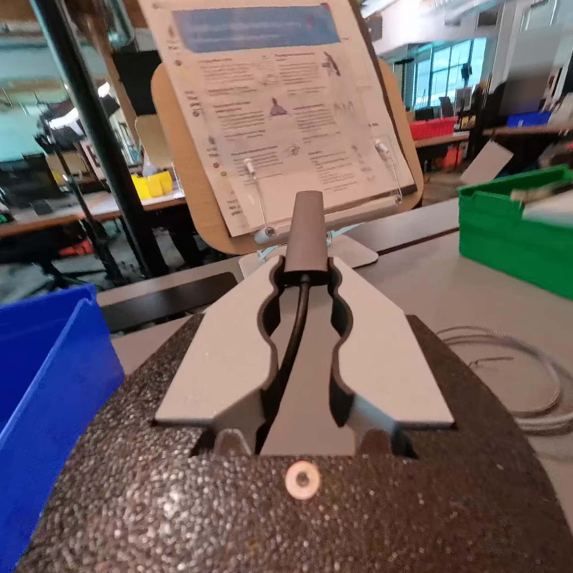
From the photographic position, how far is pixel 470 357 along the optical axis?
24.8 cm

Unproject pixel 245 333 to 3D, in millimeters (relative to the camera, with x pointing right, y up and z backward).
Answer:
(-12, -15, -89)

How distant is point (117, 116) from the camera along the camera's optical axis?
194.33 inches

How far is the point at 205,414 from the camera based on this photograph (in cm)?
6.6

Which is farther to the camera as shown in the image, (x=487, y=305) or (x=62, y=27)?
(x=62, y=27)

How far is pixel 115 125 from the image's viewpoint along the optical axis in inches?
166.64

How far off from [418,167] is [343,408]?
0.444 m

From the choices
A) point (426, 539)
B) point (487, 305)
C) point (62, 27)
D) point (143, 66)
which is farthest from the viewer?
point (143, 66)

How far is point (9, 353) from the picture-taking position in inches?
10.75

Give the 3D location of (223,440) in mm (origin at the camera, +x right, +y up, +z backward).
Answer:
(-13, -33, -60)

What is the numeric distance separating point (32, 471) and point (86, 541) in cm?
14.5

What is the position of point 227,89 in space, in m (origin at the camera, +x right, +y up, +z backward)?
(-0.067, 0.236, -0.342)

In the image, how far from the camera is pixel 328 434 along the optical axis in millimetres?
210

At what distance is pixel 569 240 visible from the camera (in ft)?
0.880

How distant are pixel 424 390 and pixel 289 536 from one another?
0.044 metres

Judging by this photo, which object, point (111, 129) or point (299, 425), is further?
point (111, 129)

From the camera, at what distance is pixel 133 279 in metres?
2.241

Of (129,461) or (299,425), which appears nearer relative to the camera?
(129,461)

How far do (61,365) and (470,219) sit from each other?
479 mm

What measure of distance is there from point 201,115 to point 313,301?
26.1 cm

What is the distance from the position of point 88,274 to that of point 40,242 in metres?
1.064

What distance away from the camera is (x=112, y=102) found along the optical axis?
1.313 meters

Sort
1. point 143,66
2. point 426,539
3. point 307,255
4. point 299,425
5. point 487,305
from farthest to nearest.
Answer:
point 143,66, point 487,305, point 299,425, point 307,255, point 426,539
